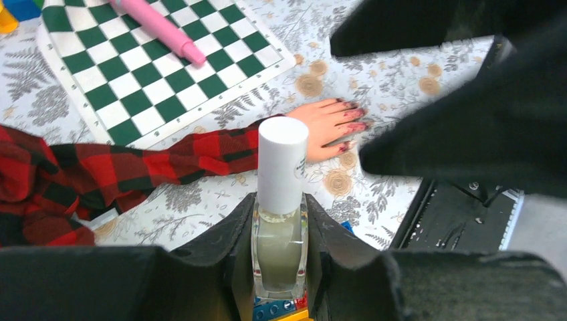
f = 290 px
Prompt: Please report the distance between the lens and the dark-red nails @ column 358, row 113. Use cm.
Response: Somewhere near 45.3 centimeters.

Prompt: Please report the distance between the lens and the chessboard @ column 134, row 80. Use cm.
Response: Somewhere near 44.6 centimeters.

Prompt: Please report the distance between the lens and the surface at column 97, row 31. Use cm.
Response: Somewhere near 47.0 centimeters.

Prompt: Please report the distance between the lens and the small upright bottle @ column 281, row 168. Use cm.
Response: Somewhere near 8.8 centimeters.

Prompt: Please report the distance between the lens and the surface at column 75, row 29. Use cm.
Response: Somewhere near 46.1 centimeters.

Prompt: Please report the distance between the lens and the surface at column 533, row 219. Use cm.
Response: Somewhere near 44.4 centimeters.

